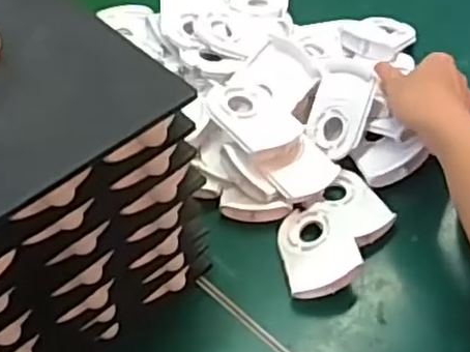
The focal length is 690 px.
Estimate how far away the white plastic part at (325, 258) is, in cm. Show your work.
Edges: (306, 208), (331, 295)
True span ≈ 7.2 cm
Span in pixels = √((331 − 306)² + (295 − 208)²) = 91 px
Depth = focal length × true span / span in pixels = 690 × 7.2 / 91 = 54.6 cm
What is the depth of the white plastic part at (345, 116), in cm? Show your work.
Edges: (363, 59), (331, 159)
True span ≈ 9.2 cm
Span in pixels = √((363 − 331)² + (159 − 59)²) = 105 px
Depth = focal length × true span / span in pixels = 690 × 9.2 / 105 = 60.5 cm
